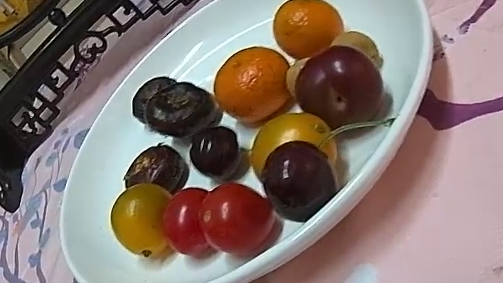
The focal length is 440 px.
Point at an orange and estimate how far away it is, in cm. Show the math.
Pixel: (250, 86)
Edge pixels: (217, 102), (288, 66)
Size in the image = sqrt((288 - 217)^2 + (102 - 66)^2) = 80 px
Physical size ≈ 4.4 cm
Distance = focal length * physical size / size in the image = 440 * 4.4 / 80 = 24.2 cm
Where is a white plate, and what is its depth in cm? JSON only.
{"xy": [376, 3], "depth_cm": 21.9}
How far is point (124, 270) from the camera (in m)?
0.24
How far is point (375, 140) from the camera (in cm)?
18.4
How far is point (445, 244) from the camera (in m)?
0.15
